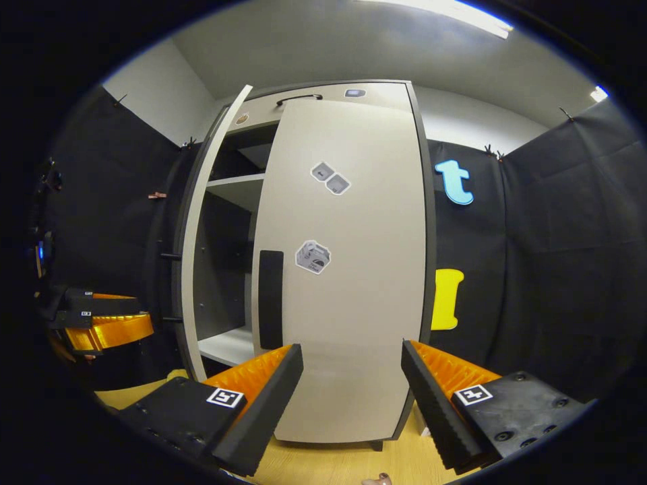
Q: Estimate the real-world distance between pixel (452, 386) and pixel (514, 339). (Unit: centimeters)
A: roughly 108.2 cm
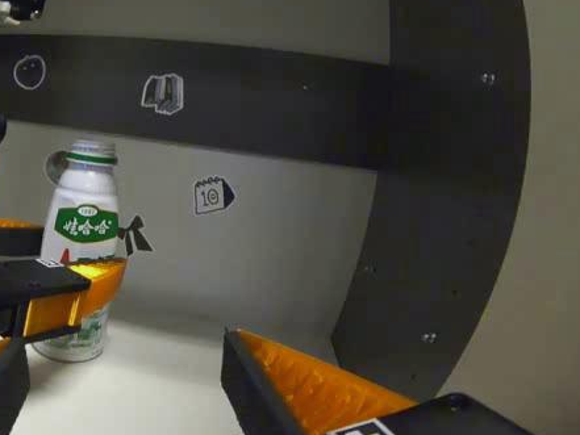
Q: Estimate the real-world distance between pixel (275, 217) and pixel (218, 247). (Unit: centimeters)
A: roughly 6.7 cm
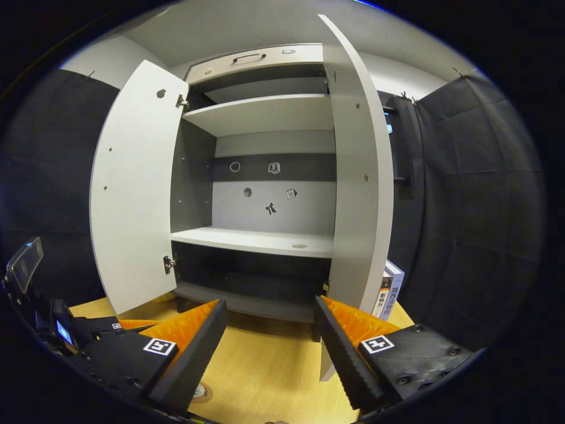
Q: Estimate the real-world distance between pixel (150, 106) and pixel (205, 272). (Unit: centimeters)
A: roughly 73.5 cm
